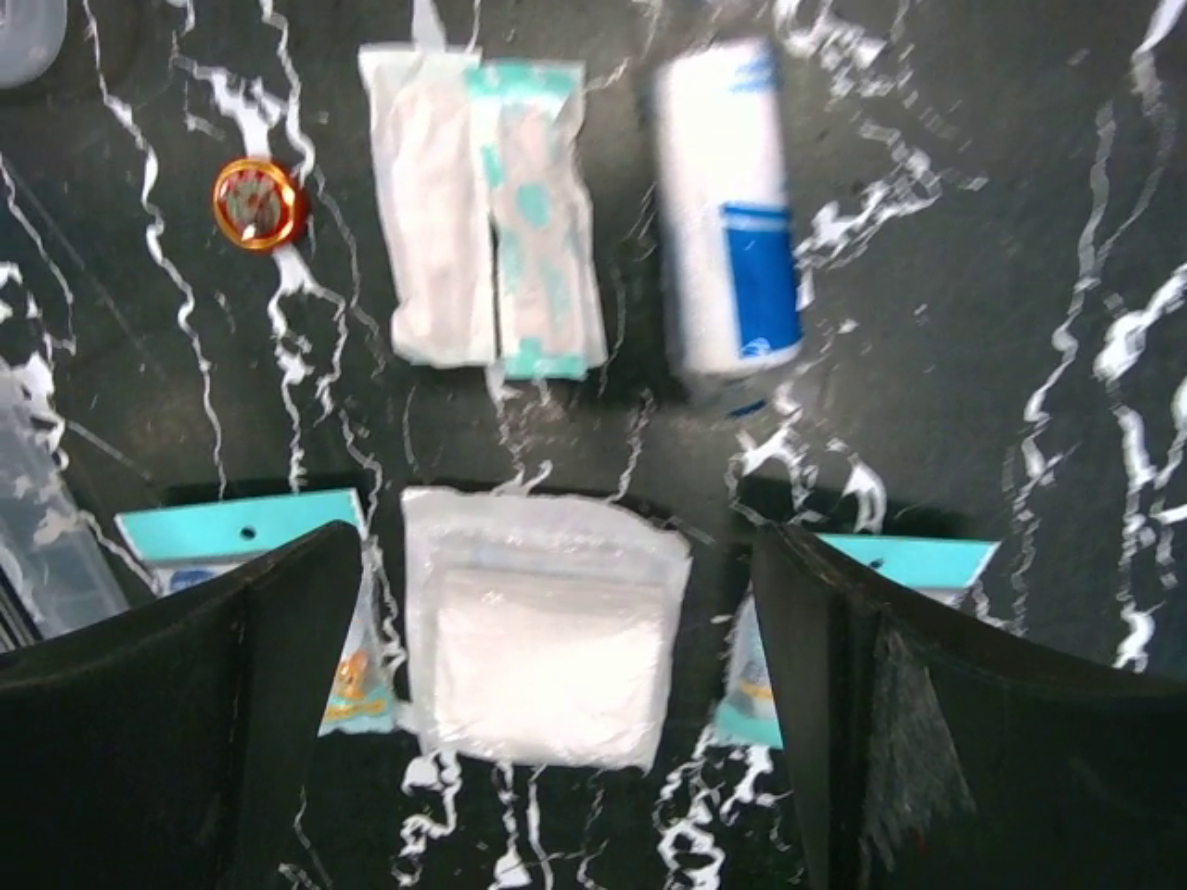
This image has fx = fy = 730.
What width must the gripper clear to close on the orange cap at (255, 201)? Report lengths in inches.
Roughly 1.1 in

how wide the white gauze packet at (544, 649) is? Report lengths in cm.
Roughly 9.4 cm

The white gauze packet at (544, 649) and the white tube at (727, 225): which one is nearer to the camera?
The white tube

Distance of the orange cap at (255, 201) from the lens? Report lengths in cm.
Roughly 20.8 cm

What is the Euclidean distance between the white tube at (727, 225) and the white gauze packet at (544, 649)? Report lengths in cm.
Roughly 15.0 cm

